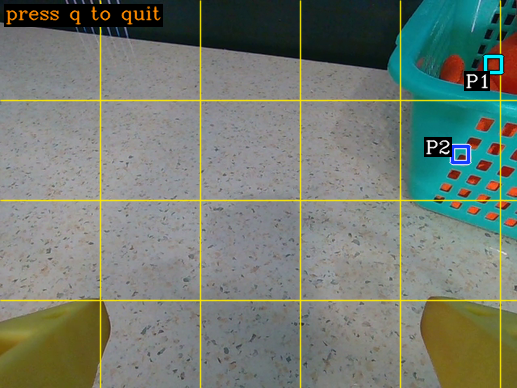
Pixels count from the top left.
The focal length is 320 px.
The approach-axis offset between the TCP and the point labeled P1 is 0.20 m.
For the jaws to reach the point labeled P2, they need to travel 0.11 m to the right, 0.02 m up and 0.10 m forward.
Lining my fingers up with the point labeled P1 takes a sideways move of 0.18 m to the right.
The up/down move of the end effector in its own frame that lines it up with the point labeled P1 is 0.06 m up.
